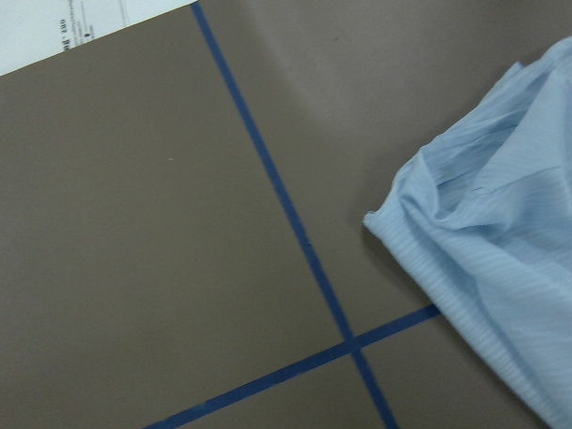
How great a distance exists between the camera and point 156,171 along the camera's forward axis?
42.9 cm

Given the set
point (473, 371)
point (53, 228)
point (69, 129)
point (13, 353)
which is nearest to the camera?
point (473, 371)

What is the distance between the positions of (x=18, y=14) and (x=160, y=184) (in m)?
0.45

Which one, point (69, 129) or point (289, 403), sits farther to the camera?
point (69, 129)

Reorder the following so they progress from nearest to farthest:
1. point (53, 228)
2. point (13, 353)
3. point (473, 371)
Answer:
point (473, 371), point (13, 353), point (53, 228)

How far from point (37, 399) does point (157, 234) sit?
17.3 cm

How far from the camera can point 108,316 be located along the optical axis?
38.8 centimetres

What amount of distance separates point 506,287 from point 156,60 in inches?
16.00

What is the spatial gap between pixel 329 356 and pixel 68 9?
62.0 centimetres

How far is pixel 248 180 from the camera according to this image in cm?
41.6

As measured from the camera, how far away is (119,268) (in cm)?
40.1

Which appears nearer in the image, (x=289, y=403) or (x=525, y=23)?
(x=289, y=403)

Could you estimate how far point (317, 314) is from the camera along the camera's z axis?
14.60 inches

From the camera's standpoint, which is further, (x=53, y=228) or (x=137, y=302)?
(x=53, y=228)

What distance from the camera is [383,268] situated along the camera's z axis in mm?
378

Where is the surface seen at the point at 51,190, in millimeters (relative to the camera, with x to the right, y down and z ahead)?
(-234, -24, 434)

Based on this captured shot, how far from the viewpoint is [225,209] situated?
1.341 ft

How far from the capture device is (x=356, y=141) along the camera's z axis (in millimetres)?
417

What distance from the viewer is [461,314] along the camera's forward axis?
351 millimetres

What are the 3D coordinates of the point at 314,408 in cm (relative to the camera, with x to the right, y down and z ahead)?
(2.3, 15.6, 34.8)

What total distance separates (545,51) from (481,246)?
219 millimetres

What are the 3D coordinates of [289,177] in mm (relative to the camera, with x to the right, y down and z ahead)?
(3, -35, 413)

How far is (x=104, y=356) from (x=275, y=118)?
0.889 feet
